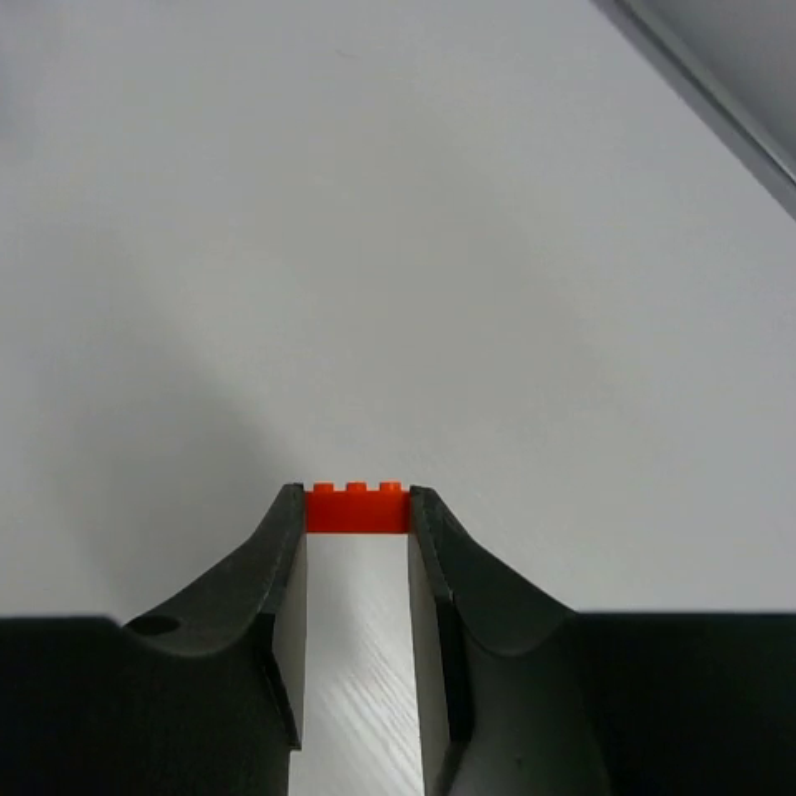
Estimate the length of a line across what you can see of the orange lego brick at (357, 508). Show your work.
Actual size ≈ 1.2 cm
Endpoints: (357, 483), (357, 533)
Size in the image = 533 - 483 = 50 px
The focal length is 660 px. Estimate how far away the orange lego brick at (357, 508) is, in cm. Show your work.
Depth = focal length × actual size / size in the image = 660 × 1.2 / 50 = 15.8 cm
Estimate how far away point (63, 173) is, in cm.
31.3
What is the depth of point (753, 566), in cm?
31.3
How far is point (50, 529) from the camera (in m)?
0.273
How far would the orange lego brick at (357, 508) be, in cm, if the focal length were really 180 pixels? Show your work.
Depth = focal length × actual size / size in the image = 180 × 1.2 / 50 = 4.3 cm
